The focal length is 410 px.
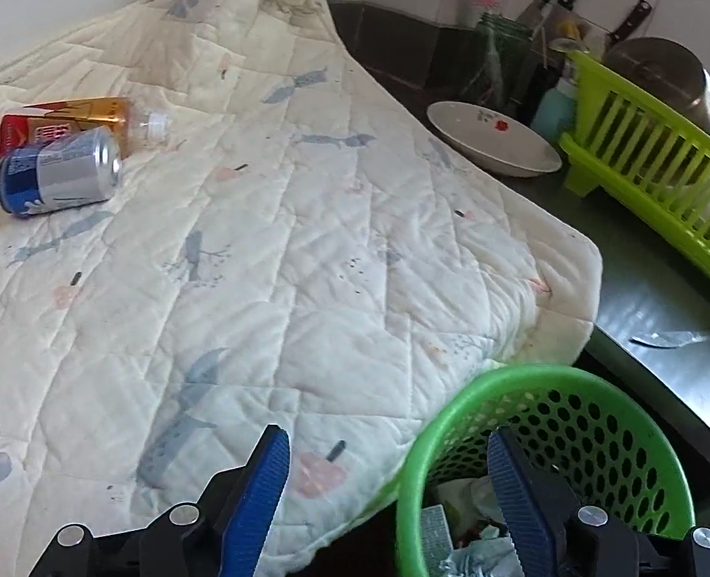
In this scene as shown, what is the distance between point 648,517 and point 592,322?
198 millimetres

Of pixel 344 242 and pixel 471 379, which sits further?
pixel 344 242

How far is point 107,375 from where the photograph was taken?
0.673 feet

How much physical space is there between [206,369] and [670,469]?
1.256 ft

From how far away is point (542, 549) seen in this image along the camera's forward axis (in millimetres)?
64

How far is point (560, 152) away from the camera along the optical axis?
546 mm

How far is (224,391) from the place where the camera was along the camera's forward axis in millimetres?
214

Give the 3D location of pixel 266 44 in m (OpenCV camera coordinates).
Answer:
(-0.114, -0.302, 0.437)

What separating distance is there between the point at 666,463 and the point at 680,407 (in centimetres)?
5.4

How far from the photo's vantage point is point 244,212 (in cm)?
32.0

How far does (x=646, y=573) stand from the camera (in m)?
0.051

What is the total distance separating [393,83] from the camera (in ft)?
2.098

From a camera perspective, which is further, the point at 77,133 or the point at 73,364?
the point at 77,133

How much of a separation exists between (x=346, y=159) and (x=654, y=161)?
0.362m

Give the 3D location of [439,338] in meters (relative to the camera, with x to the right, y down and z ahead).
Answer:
(0.055, 0.033, 0.264)

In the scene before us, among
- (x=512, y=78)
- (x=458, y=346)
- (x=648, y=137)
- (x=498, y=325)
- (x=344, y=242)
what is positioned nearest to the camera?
(x=458, y=346)

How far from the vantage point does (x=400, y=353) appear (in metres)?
0.252

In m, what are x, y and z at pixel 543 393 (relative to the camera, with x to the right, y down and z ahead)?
(0.164, 0.089, 0.325)

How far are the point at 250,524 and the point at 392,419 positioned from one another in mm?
151

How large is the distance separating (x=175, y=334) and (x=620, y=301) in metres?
0.389

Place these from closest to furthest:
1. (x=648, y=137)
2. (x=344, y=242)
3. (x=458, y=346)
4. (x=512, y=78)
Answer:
(x=458, y=346), (x=344, y=242), (x=648, y=137), (x=512, y=78)

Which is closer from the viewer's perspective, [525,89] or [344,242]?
[344,242]

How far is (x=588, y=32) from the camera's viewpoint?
57.4cm
